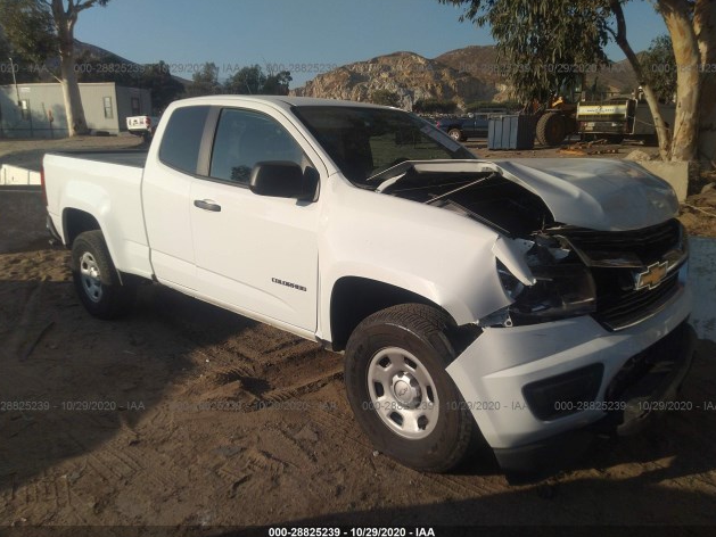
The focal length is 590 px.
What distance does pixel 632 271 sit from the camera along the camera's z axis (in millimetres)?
2923

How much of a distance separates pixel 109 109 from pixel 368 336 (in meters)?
46.6

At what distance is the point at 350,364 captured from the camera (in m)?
3.22

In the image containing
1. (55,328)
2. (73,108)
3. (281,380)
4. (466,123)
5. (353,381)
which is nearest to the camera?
(353,381)

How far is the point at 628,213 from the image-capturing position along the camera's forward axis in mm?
3004

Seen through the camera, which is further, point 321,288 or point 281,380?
point 281,380

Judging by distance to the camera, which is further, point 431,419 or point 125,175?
point 125,175

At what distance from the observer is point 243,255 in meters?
3.82

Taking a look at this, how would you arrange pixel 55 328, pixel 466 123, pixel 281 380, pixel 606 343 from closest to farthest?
pixel 606 343 < pixel 281 380 < pixel 55 328 < pixel 466 123

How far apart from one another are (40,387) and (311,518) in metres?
2.46

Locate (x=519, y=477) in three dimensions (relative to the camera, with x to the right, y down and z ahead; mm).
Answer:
(735, 950, 2691)

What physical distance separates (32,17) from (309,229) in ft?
110

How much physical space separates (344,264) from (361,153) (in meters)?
1.03

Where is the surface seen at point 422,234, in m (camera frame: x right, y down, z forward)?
(0.31, -0.16, 2.86)

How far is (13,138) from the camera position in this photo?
41987mm

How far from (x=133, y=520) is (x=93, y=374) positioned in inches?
72.9

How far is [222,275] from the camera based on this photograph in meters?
4.03

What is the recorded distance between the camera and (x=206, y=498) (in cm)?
295

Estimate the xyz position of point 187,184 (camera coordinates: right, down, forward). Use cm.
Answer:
(-123, -60, 424)

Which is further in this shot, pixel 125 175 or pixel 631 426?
pixel 125 175

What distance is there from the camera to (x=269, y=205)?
3622 mm

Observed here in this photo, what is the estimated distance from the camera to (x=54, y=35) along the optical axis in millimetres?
30992

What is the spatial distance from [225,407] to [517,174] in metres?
2.32
